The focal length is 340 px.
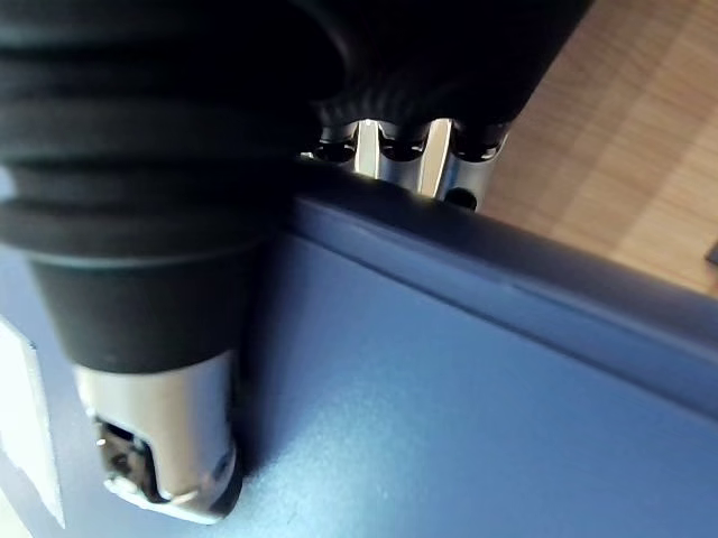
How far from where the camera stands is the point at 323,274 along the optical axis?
7.0 cm

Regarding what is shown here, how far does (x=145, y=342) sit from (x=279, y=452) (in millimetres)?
45

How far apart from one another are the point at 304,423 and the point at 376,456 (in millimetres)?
19

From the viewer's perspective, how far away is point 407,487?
0.07 metres

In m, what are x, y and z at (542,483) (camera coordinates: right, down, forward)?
(0.035, 0.037, 0.061)

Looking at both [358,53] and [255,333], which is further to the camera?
[255,333]

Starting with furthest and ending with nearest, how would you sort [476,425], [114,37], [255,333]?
[255,333] > [476,425] > [114,37]

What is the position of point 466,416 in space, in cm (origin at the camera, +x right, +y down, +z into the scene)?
(2.2, 2.6, 6.4)

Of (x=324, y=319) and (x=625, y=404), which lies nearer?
(x=625, y=404)

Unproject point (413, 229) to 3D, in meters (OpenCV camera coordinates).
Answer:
(0.012, -0.010, 0.061)

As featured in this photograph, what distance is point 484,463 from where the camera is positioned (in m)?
0.07

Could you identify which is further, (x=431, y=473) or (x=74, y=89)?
(x=431, y=473)

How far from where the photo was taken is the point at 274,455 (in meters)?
0.09

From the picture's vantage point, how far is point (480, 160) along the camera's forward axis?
0.381 ft

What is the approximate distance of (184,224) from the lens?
0.195ft

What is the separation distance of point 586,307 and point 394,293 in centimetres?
3.0

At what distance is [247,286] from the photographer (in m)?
0.08

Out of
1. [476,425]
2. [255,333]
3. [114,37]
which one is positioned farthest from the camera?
[255,333]

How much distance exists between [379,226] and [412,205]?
14mm

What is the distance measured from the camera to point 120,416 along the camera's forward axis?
8.1 centimetres

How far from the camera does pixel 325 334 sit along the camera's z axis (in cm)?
7.4

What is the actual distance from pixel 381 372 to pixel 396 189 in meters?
0.04

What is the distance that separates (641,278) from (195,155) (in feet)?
0.27
